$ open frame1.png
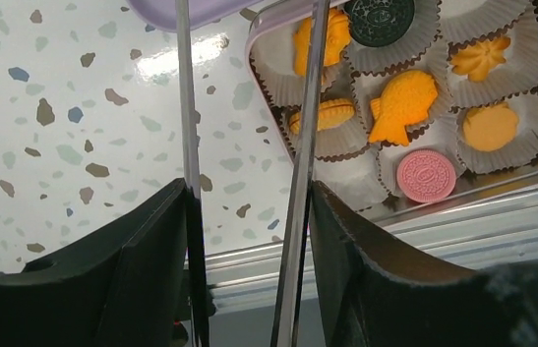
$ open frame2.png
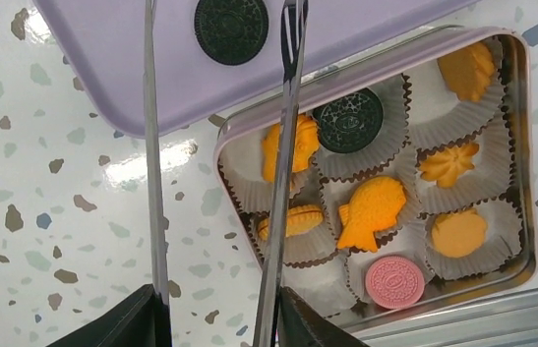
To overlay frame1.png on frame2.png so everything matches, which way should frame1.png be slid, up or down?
down
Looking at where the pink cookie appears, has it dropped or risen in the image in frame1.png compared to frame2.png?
risen
